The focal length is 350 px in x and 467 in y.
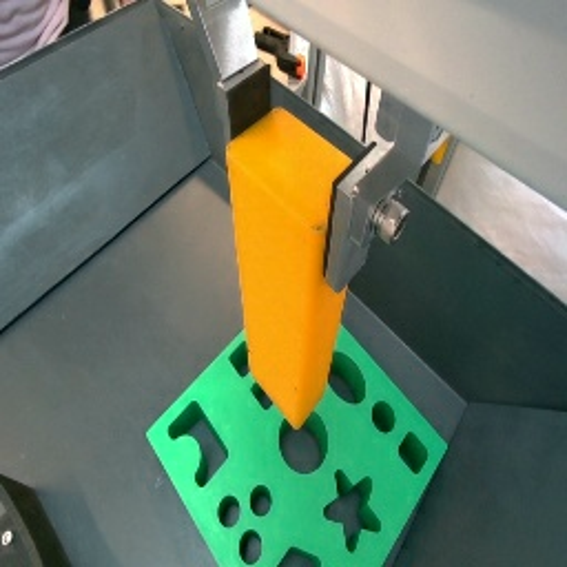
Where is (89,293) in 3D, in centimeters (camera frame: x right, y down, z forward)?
(-26.9, 1.1, 49.2)

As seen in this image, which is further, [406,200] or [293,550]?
[406,200]

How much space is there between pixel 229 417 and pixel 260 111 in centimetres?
28.3

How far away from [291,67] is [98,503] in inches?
18.84

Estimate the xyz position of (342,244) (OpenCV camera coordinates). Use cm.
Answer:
(2.3, -1.0, 12.1)

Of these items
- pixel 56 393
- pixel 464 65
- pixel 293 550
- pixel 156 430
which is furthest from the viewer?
pixel 56 393

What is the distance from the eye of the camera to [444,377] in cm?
45.0

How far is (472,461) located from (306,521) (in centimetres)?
19.7

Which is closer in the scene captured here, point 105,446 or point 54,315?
point 105,446

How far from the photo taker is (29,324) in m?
0.47

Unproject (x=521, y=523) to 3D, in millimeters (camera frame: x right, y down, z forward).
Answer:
(226, 167, 316)

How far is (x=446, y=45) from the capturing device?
0.06 m

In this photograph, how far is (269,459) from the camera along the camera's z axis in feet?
1.17

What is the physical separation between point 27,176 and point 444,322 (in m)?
0.57

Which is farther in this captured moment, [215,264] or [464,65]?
[215,264]

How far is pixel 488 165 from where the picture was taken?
440mm

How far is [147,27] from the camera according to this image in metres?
0.56

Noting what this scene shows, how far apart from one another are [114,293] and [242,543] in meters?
0.31

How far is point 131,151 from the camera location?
0.54 meters

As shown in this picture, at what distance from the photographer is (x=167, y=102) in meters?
0.57

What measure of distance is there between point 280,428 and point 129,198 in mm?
363

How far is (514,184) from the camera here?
16.79 inches

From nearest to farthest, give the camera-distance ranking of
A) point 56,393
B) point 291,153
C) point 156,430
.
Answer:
point 291,153 → point 156,430 → point 56,393
